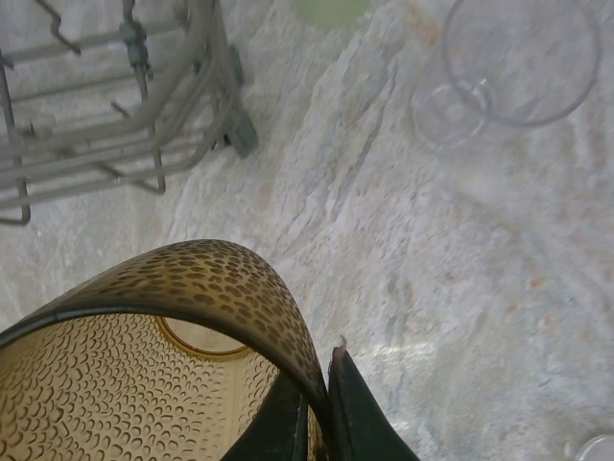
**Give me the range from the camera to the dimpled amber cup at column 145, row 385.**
12.1 cm

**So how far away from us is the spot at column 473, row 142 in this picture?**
27.8 cm

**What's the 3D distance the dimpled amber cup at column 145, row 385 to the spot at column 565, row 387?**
28.7 cm

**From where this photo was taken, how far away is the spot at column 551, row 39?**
28.6 cm

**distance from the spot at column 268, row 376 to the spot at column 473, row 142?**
23.4 cm

